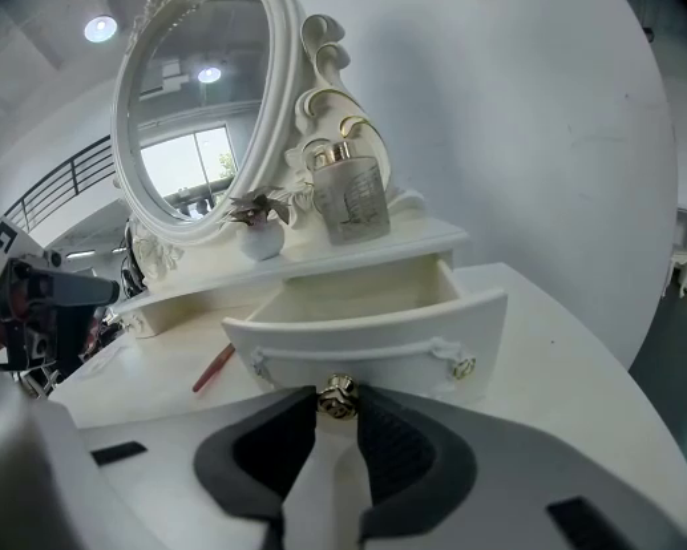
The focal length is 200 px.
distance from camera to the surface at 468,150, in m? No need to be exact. 0.35 m.
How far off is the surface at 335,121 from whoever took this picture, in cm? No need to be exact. 23 cm.
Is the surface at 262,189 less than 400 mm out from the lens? Yes.
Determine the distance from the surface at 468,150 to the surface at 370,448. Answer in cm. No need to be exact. 51 cm.
